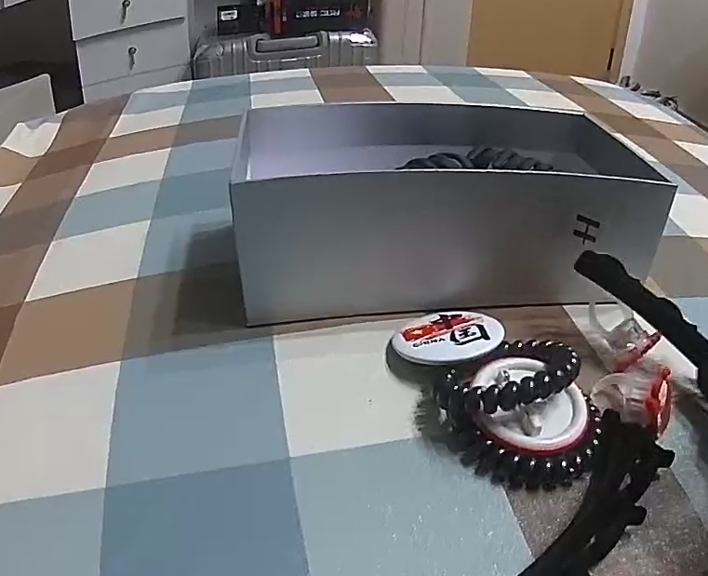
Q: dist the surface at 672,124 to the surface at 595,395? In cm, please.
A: 48.0
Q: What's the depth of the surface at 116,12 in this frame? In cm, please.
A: 141.4
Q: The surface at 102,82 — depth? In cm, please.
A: 153.2
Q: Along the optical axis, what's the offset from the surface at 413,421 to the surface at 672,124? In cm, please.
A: 35.1
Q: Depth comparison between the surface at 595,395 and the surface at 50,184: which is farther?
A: surface at 50,184
